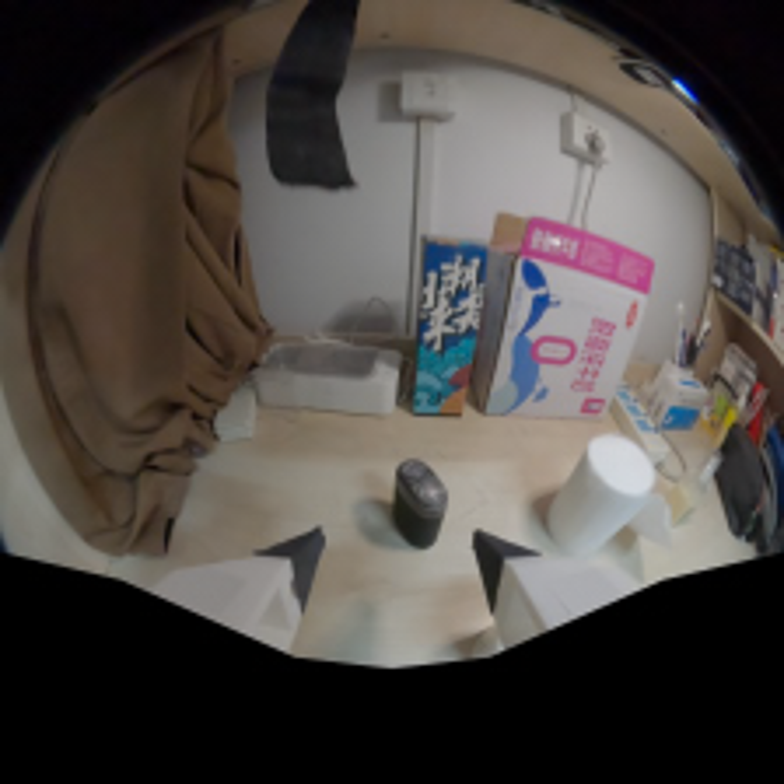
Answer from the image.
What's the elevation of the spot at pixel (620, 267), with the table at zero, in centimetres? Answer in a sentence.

It's 25 cm up.

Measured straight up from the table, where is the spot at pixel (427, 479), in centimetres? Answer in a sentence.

It's 8 cm up.

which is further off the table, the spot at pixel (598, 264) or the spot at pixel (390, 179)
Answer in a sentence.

It's the spot at pixel (390, 179).

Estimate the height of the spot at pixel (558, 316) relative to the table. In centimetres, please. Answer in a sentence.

It's 16 cm up.

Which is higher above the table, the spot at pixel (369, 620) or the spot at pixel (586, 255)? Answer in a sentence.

The spot at pixel (586, 255) is higher.

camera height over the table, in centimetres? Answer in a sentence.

The camera is at 27 cm.

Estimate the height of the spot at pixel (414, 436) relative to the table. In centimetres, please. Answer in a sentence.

It's 0 cm up.

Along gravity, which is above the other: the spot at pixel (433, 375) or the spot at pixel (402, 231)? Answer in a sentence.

It's the spot at pixel (402, 231).

